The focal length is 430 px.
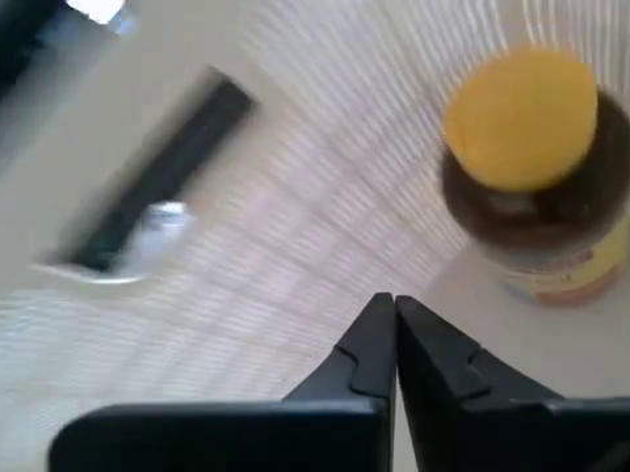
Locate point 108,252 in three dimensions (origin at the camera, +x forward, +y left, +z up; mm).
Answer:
(150, 68, -5)

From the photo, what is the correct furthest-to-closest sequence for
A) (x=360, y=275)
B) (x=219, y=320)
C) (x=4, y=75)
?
(x=360, y=275), (x=219, y=320), (x=4, y=75)

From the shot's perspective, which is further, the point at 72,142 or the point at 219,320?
the point at 219,320

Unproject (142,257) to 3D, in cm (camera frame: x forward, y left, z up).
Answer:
(15.7, 6.0, -0.8)

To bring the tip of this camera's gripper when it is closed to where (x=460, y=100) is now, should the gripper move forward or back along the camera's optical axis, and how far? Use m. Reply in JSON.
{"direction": "forward", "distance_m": 0.036}

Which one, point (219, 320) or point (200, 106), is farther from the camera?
point (219, 320)

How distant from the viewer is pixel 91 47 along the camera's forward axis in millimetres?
116

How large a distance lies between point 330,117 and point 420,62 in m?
0.04

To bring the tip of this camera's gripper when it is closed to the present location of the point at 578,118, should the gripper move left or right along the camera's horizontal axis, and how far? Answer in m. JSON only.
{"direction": "right", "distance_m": 0.056}

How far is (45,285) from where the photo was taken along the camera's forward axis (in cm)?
14.7

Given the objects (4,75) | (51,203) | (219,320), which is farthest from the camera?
(219,320)

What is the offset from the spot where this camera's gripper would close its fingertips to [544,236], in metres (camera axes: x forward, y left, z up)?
(0.037, -0.059, 0.018)

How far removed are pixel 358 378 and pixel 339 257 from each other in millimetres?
145

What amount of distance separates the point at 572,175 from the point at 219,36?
0.380ft

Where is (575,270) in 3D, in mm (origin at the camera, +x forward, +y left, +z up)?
(167, -108, -14)

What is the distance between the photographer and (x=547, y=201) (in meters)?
0.13

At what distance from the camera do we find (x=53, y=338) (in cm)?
15.9

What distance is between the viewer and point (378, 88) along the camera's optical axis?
0.16 m

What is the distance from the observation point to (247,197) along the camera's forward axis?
16.3 centimetres

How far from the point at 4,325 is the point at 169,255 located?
0.05m

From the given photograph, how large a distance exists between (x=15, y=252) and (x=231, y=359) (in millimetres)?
107

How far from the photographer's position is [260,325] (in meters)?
0.21

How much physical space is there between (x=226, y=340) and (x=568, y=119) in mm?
166

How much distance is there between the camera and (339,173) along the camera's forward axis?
6.97 inches

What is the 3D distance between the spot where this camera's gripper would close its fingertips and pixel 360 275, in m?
0.12

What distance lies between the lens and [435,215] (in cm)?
22.7

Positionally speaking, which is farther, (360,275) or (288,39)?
(360,275)
